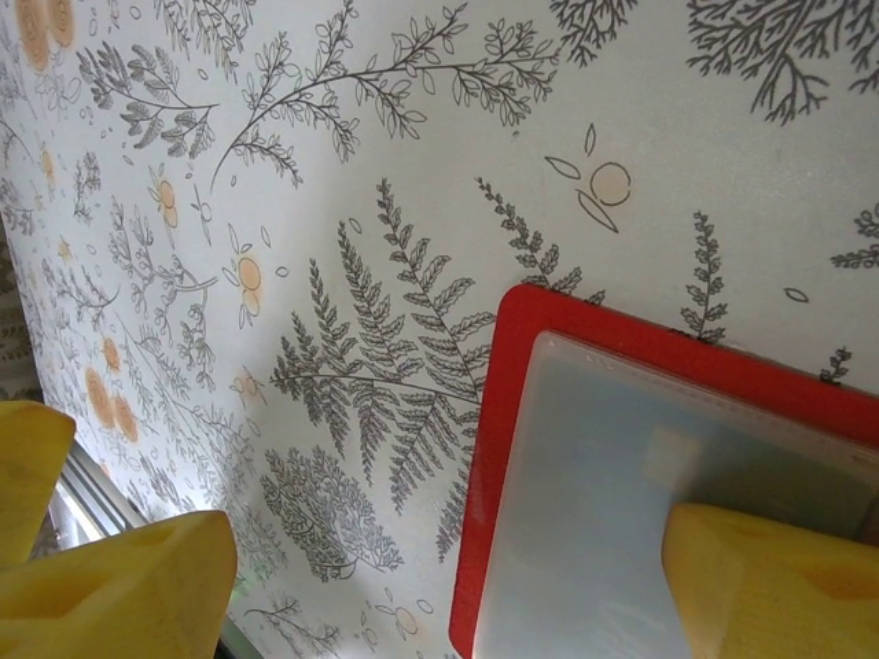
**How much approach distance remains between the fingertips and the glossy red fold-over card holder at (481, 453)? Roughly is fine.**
3cm.

